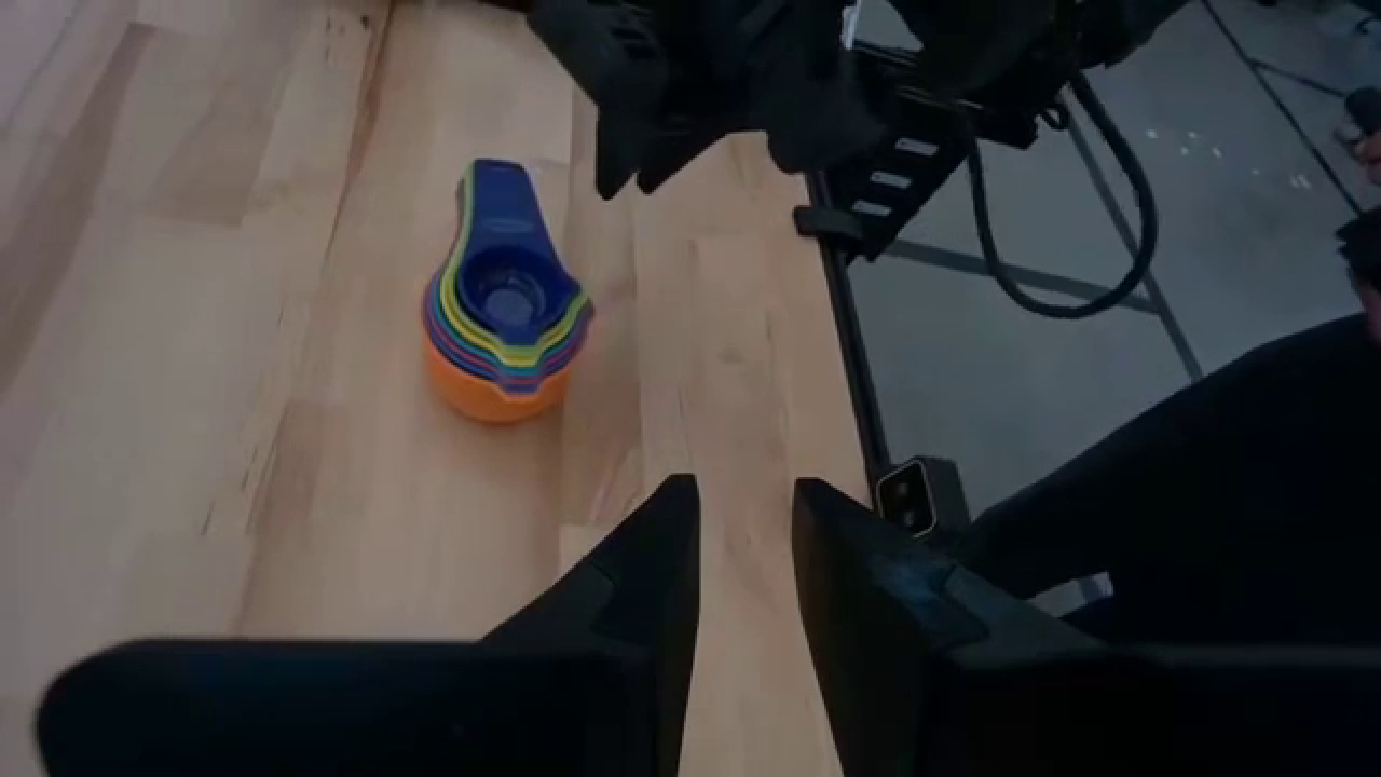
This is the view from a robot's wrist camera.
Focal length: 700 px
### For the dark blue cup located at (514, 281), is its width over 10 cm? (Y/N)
N

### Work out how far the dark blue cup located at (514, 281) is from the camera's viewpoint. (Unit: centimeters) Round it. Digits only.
36

